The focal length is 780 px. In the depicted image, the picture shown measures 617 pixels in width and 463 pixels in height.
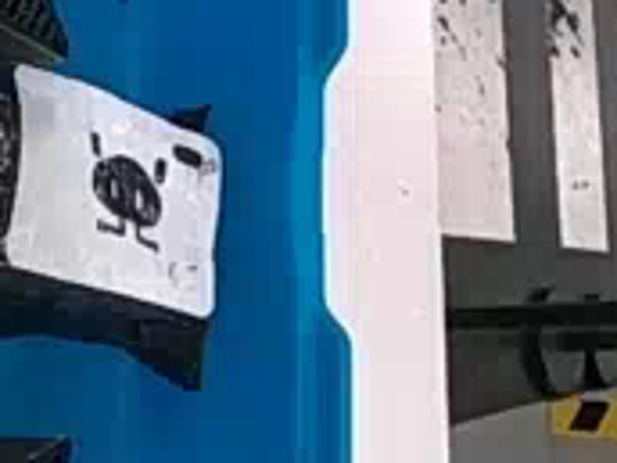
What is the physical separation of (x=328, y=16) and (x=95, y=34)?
0.08 meters

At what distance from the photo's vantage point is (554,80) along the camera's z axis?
2407 mm

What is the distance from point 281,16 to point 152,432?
0.14m

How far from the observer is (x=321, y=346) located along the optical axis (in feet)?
0.76

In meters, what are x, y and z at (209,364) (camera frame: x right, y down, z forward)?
(-0.030, 0.041, 0.239)

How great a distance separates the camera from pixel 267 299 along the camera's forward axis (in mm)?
234

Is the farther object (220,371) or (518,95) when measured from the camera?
(518,95)

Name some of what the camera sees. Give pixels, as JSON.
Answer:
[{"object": "black package", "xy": [112, 195]}]

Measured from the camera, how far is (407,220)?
40.1cm

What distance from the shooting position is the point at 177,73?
0.26 metres

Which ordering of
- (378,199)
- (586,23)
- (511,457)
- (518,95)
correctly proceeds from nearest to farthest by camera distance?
(378,199), (511,457), (518,95), (586,23)

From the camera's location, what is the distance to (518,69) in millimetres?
2225

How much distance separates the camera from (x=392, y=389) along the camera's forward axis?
37.7 cm

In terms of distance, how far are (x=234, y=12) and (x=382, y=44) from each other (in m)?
0.16

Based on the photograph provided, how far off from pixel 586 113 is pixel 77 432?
2592mm

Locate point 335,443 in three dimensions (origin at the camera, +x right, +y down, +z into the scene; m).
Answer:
(0.008, 0.063, 0.231)

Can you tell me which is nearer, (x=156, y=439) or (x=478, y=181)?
(x=156, y=439)

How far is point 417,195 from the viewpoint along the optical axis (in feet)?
1.35
